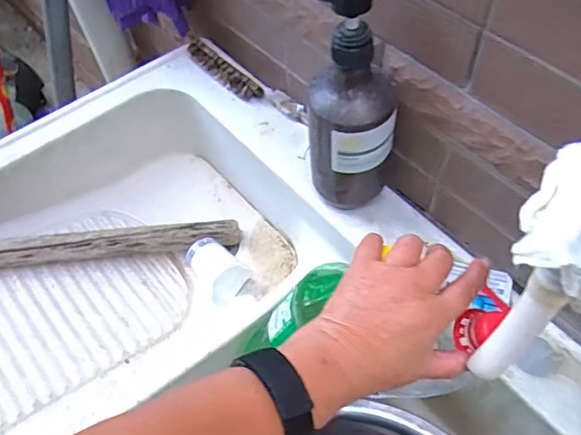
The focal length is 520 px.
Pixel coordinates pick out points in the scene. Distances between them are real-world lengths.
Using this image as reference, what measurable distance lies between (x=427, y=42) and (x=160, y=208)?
1.488 feet

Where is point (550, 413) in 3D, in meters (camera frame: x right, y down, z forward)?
(0.235, 0.177, 0.474)

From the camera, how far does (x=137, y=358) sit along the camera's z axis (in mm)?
601

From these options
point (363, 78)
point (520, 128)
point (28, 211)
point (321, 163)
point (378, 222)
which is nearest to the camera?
point (520, 128)

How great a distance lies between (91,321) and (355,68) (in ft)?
1.373

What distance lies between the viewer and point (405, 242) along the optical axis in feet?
1.256

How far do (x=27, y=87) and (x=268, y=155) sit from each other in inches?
62.22

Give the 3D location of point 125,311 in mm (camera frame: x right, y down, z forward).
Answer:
(-201, 115, 639)

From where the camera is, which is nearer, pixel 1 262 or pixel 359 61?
pixel 359 61

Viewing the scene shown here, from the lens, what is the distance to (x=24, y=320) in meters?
0.599

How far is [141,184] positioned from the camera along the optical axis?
0.765 m

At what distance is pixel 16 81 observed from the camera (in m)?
1.818

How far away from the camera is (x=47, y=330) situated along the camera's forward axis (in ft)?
1.959

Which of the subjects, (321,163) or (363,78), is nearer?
(363,78)

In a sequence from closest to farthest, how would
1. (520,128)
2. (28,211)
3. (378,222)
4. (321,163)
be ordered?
1. (520,128)
2. (321,163)
3. (378,222)
4. (28,211)

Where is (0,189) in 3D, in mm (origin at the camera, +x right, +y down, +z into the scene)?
(-356, -34, 643)

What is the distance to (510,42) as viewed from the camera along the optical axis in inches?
14.90

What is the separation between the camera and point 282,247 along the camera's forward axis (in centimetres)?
71.6

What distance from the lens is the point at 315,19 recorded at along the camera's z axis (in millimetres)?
543

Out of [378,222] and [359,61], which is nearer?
[359,61]

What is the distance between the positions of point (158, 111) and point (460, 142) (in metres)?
0.447

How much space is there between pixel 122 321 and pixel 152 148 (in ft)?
0.891

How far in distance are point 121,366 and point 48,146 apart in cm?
29.2
